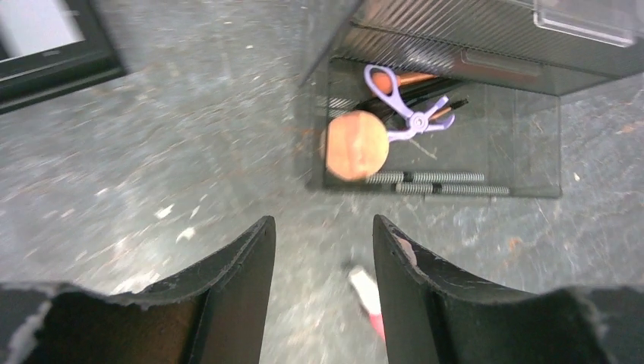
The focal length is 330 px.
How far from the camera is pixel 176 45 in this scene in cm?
26.4

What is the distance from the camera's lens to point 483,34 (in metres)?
0.199

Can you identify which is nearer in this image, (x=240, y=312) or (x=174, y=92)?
(x=240, y=312)

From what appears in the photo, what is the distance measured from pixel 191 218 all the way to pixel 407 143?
209mm

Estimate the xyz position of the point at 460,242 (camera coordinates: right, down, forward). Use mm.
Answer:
(138, 62, 338)

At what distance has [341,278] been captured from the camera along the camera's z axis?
11.75 inches

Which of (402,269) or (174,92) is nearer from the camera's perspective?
(402,269)

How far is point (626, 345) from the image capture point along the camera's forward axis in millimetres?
30

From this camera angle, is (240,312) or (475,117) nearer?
(240,312)

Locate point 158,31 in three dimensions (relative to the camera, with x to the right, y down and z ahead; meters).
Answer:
(-0.135, -0.121, 0.260)

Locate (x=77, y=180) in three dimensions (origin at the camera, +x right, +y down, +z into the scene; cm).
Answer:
(-18.5, -0.2, 24.0)

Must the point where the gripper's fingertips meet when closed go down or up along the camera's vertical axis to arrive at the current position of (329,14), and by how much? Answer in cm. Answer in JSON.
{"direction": "up", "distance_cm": 12.6}

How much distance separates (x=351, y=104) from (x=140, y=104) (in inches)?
6.95

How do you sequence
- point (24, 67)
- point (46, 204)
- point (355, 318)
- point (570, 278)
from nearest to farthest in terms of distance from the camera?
point (24, 67) < point (46, 204) < point (355, 318) < point (570, 278)

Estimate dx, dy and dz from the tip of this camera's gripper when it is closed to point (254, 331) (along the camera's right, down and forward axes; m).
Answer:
(-0.021, 0.029, -0.045)

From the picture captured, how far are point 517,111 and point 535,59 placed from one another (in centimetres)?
15.5

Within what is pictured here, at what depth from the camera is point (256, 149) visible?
0.280 metres

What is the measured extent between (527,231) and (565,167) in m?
0.097

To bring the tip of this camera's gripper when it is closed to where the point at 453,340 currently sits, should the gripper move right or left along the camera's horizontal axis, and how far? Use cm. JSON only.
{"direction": "right", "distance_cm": 2.4}

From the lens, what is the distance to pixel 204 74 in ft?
0.884

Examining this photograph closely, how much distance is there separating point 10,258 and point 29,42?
0.484 feet

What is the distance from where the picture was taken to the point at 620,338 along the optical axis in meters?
0.031

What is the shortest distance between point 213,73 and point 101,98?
8.5 centimetres

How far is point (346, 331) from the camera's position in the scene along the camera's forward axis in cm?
29.8

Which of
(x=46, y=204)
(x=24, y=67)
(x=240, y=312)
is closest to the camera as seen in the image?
(x=240, y=312)

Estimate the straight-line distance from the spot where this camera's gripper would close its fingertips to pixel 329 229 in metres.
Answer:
0.149

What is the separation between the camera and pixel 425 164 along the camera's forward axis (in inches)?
12.97
